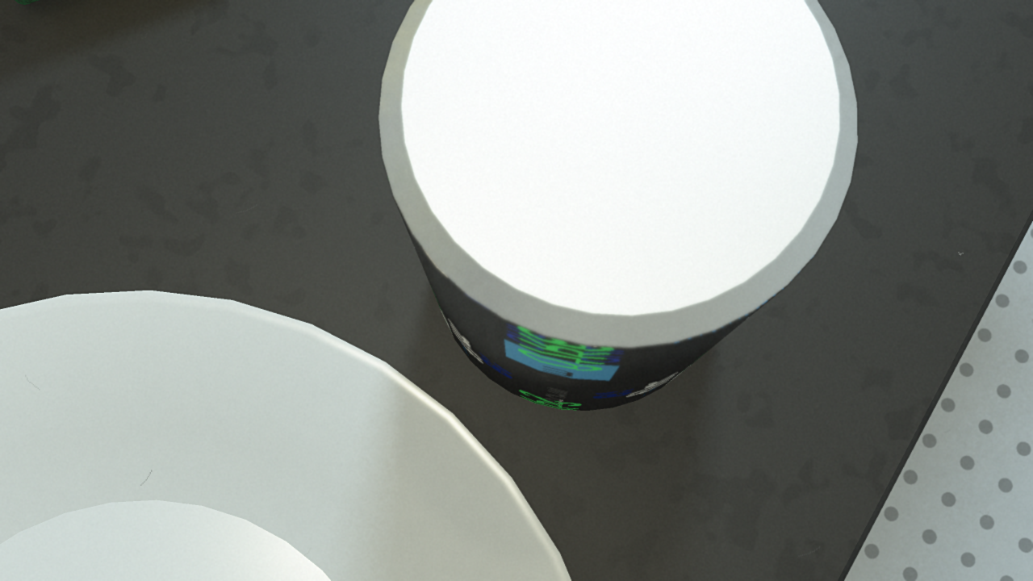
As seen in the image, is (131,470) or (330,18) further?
(330,18)

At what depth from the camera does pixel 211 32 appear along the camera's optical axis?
27.2 cm

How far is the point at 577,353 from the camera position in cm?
15.6

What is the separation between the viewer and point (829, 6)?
27.3cm

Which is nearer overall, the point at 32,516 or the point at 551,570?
the point at 551,570

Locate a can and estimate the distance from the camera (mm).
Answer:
(612, 177), 148 mm

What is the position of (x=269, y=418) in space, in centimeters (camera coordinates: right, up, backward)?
(-5.9, -3.0, -23.7)

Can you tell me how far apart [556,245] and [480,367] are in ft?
0.323

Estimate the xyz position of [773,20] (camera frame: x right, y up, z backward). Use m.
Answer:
(0.039, 0.041, -0.153)

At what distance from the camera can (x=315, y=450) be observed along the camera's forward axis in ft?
0.774

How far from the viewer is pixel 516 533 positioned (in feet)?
0.730

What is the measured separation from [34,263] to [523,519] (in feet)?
0.473

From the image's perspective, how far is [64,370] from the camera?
0.236m

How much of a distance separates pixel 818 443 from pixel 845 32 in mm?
112

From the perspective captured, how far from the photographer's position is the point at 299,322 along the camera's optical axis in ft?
0.760

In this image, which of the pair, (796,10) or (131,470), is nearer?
(796,10)

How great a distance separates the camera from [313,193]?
0.862ft

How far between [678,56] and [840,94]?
0.99 inches
